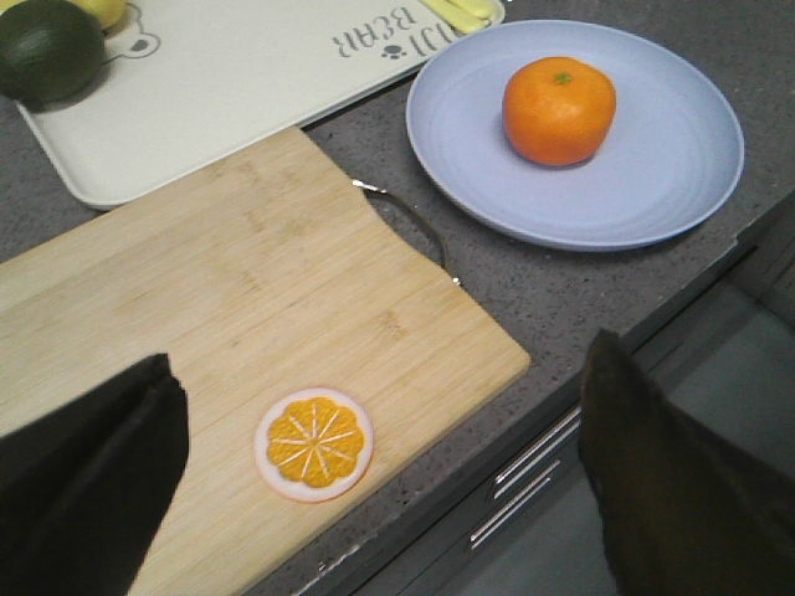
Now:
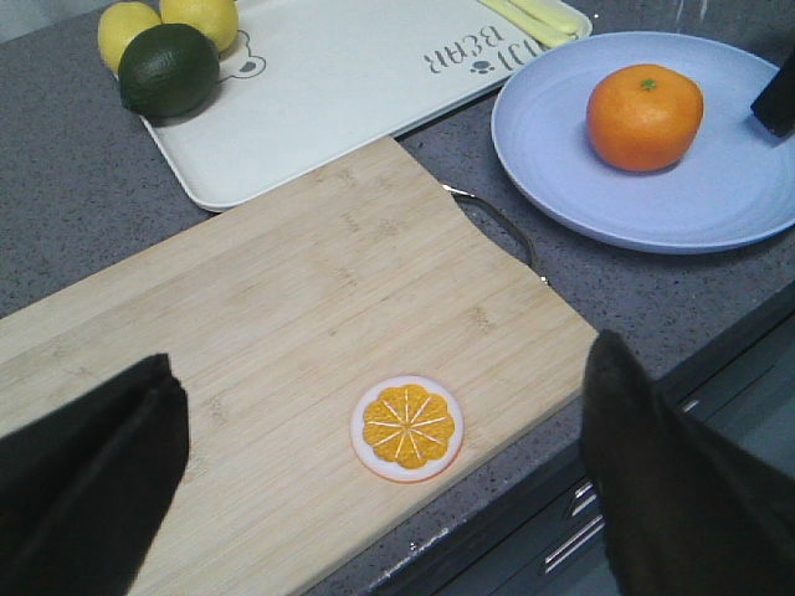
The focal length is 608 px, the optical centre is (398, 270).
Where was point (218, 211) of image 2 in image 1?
[105, 209]
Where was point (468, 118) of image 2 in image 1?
[380, 107]
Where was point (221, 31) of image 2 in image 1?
[106, 5]
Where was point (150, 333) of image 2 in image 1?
[28, 350]
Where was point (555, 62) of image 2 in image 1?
[470, 50]
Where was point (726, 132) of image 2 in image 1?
[638, 125]
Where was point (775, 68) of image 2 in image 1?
[683, 62]
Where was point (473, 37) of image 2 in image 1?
[384, 19]
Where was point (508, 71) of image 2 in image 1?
[421, 57]
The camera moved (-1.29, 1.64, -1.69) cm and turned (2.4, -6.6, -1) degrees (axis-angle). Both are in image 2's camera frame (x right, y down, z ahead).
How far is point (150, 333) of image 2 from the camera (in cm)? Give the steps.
In image 1: (28, 350)
Lens distortion: small
Corrected for the turn = (28, 350) rotated by (-2.4, 6.6, 1) degrees = (115, 365)
Shift in x = 115 - 150 = -35 px
Pixels from centre = 115 - 398 = -283 px
Depth = (focal length · move right - pixels from centre · move ahead) / shift = (608 · (-1.29) - (-283) · (-1.69)) / (-35) = (-784.32 - 478.27) / (-35) = -1262.59 / (-35) = 36.1 cm
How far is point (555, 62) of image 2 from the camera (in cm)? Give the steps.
In image 1: (470, 50)
Lens distortion: small
Corrected for the turn = (470, 50) rotated by (-2.4, 6.6, 1) degrees = (544, 76)
Shift in y = 76 - 62 = 14 px
Pixels from centre = 76 - 270 = -194 px
Depth = (focal length · move down - pixels from centre · move ahead) / shift = (608 · 1.64 - (-194) · (-1.69)) / 14 = (997.12 - 327.86) / 14 = 669.26 / 14 = 47.8 cm
